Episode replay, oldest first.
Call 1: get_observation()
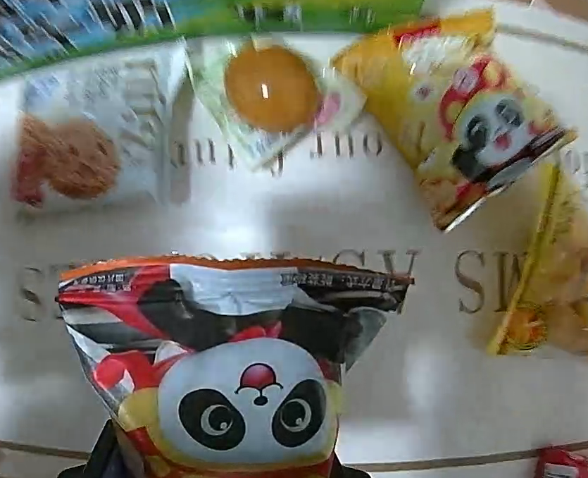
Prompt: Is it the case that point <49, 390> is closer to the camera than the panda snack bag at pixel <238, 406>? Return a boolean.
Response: False

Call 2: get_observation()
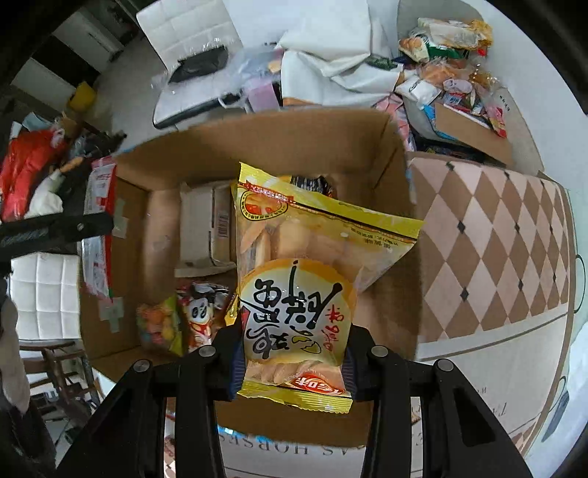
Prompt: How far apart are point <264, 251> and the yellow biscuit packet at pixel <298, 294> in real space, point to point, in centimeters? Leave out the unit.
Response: 2.1

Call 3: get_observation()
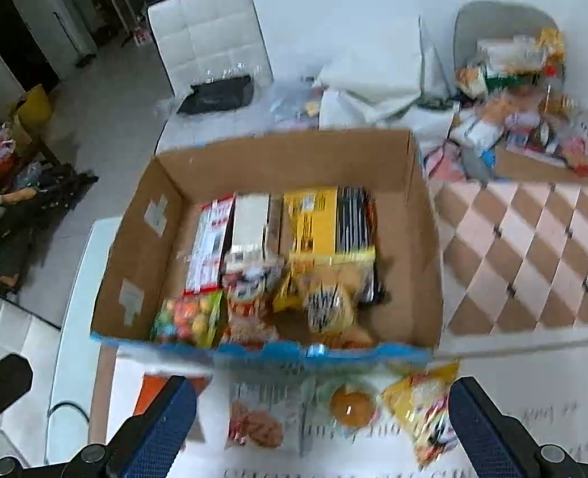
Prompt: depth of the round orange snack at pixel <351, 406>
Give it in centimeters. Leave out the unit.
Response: 31.4

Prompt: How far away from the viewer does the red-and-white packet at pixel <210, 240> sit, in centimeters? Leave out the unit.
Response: 44.1

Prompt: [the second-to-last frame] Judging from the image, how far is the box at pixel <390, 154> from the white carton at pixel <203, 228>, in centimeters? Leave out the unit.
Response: 19.8

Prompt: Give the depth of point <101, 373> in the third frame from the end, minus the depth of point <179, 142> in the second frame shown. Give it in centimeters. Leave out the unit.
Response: -10.3

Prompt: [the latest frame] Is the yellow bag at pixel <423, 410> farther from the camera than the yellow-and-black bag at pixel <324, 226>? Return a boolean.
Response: False

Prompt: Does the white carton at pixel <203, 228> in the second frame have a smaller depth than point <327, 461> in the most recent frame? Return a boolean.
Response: True

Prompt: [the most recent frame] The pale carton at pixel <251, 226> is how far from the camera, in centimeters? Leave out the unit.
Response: 42.8

